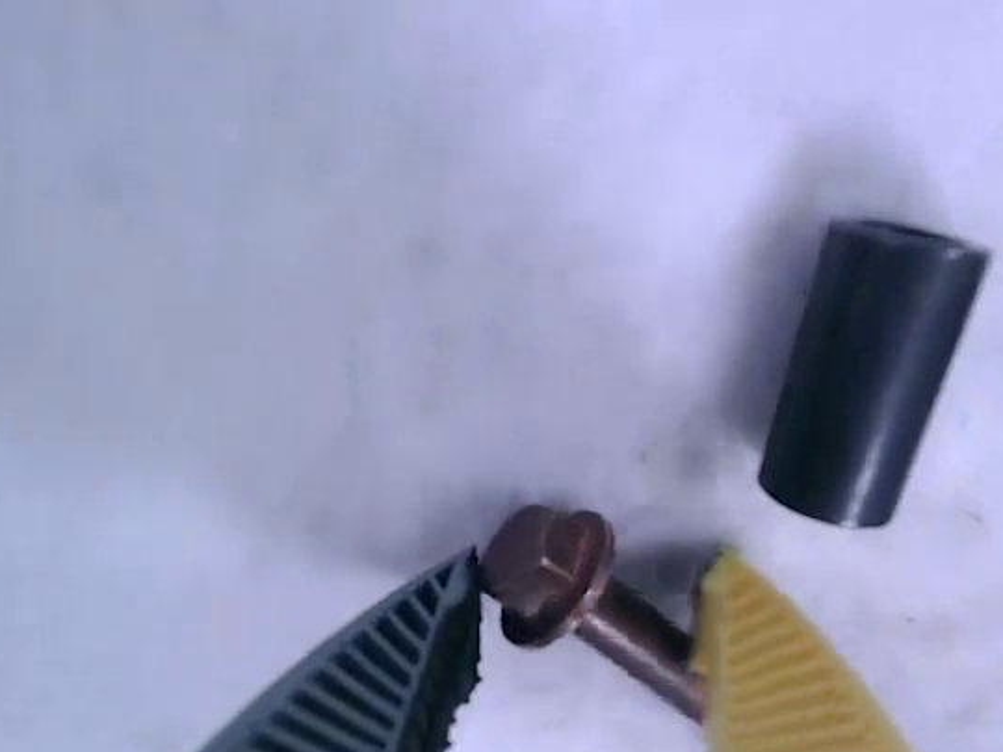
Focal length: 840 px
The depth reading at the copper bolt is 11 centimeters.
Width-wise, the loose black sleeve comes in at 2 centimeters.
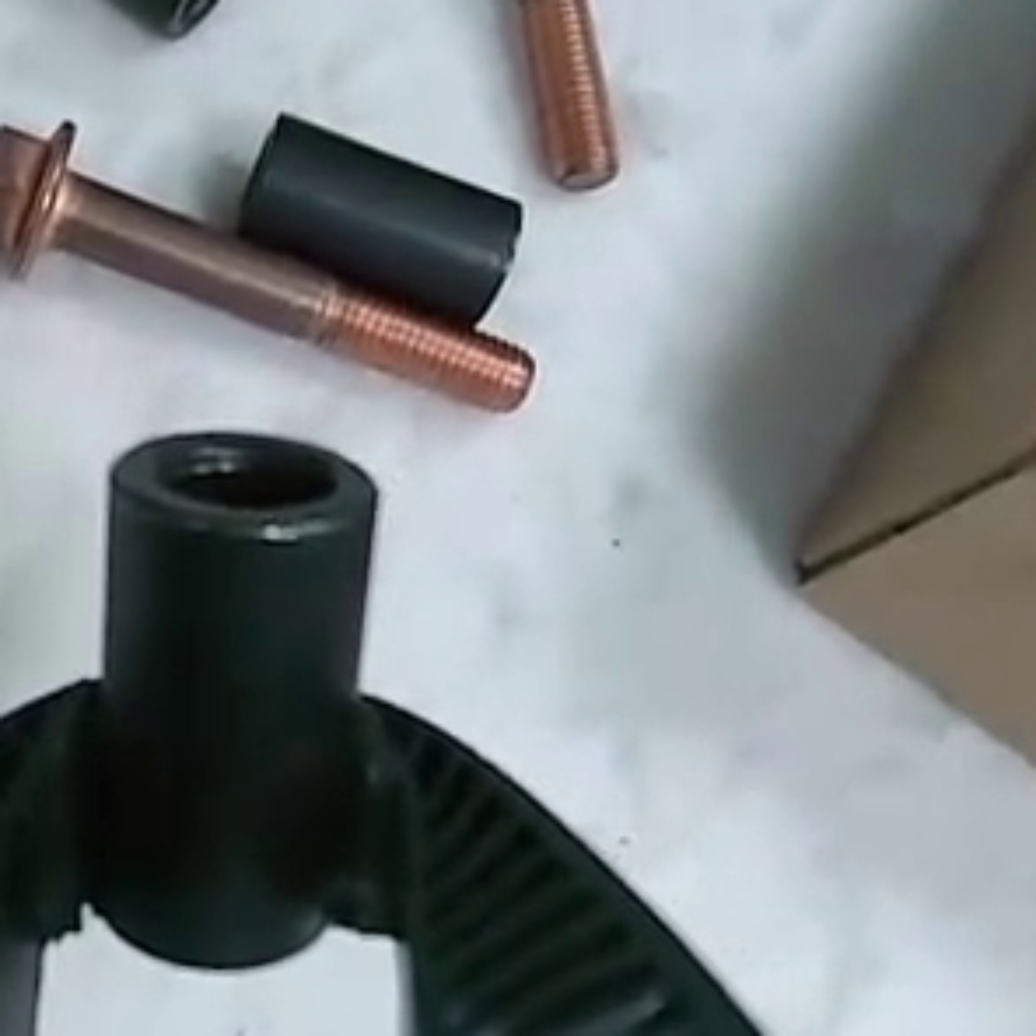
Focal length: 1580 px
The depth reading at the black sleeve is 11 centimeters.
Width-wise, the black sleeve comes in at 2 centimeters.
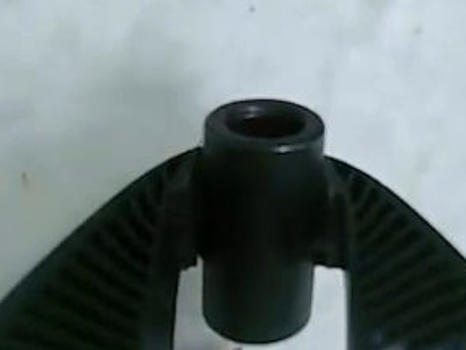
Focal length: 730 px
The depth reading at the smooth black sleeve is 12 centimeters.
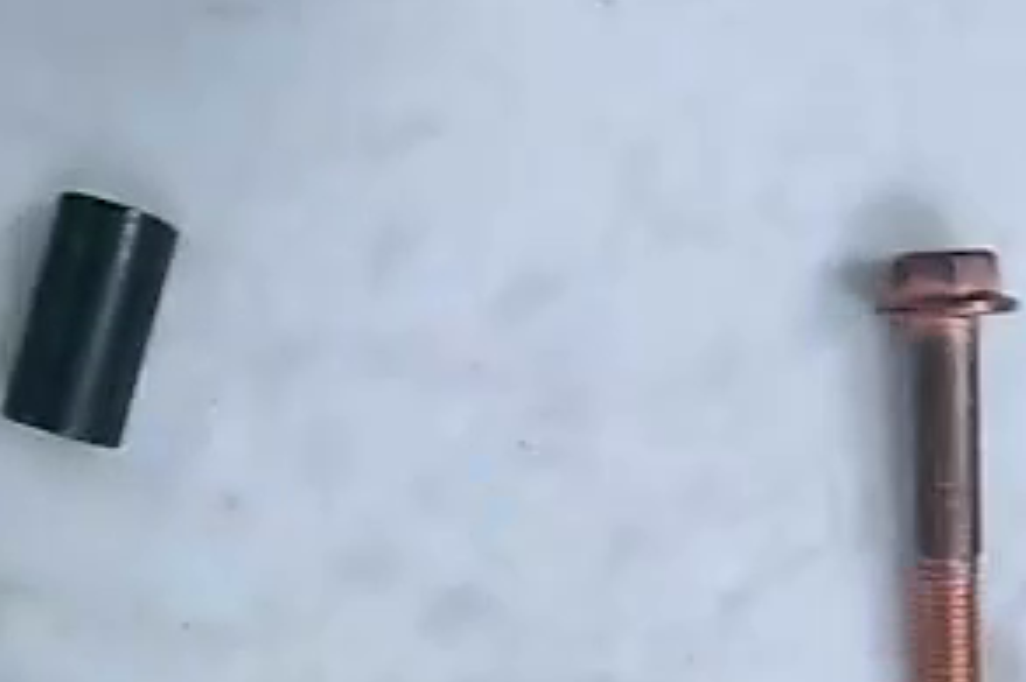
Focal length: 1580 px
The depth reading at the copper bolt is 22 centimeters.
